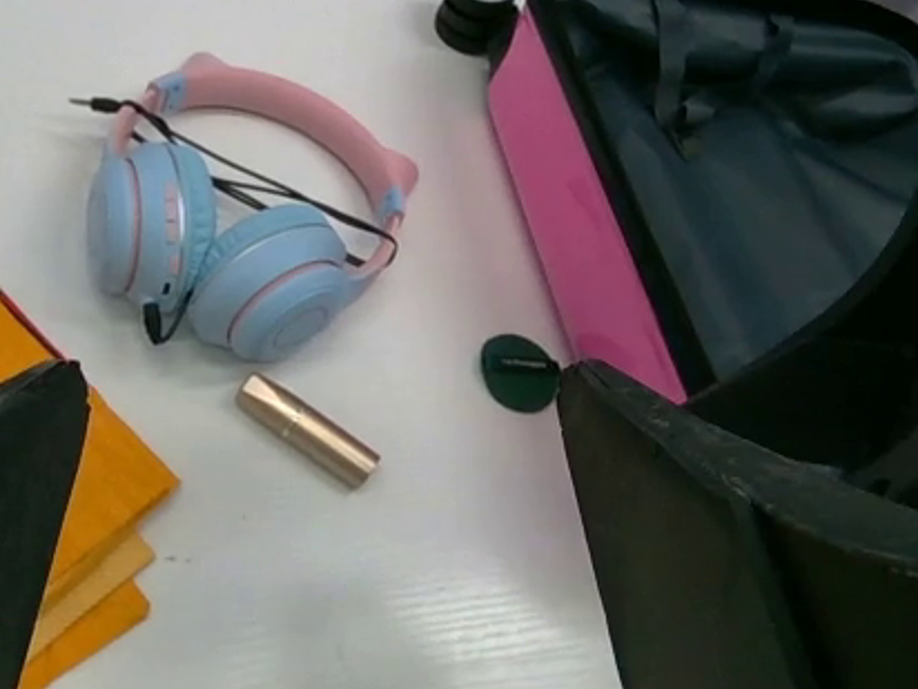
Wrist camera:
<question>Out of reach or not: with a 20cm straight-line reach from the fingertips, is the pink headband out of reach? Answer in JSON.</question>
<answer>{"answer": true}</answer>
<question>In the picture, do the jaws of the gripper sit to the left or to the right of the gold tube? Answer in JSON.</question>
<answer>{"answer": "right"}</answer>
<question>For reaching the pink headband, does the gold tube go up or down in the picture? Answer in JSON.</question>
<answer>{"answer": "up"}</answer>
